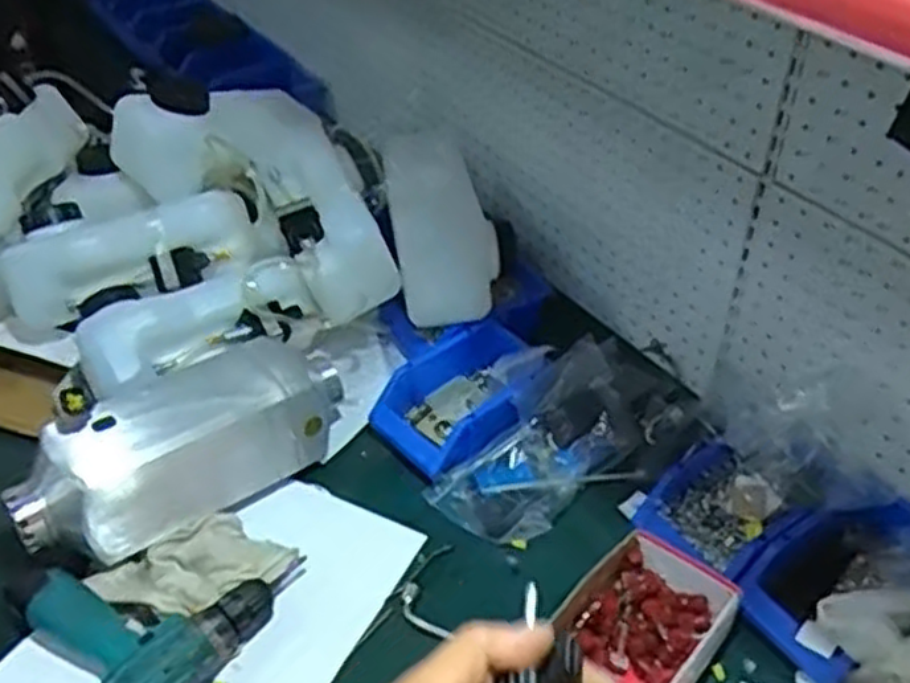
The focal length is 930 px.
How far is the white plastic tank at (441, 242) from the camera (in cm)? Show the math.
Edges: (426, 132), (461, 322)
True size ~ 22.5 cm
Size in pixels = sqrt((461 - 426)**2 + (322 - 132)**2) = 193 px
Distance = focal length * true size / size in pixels = 930 * 22.5 / 193 = 108.4 cm
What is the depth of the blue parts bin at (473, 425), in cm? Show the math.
Edges: (390, 446), (525, 342)
True size ~ 18.9 cm
Size in pixels = sqrt((525 - 390)**2 + (446 - 342)**2) = 170 px
Distance = focal length * true size / size in pixels = 930 * 18.9 / 170 = 103.4 cm
